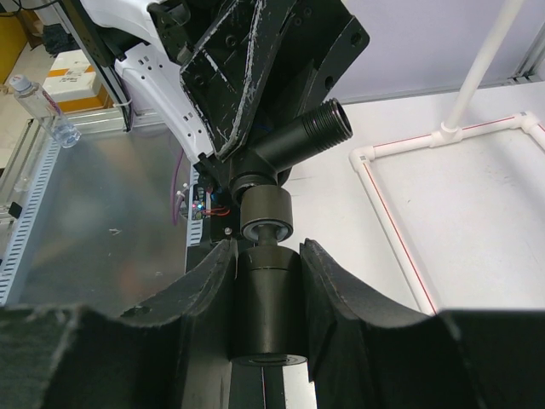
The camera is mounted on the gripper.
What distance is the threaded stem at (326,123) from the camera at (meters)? Estimated at 0.142 m.
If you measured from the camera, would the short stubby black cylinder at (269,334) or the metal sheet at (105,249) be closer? The short stubby black cylinder.
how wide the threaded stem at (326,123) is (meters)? roughly 0.018 m
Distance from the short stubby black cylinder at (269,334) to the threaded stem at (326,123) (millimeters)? That's roughly 88 mm.
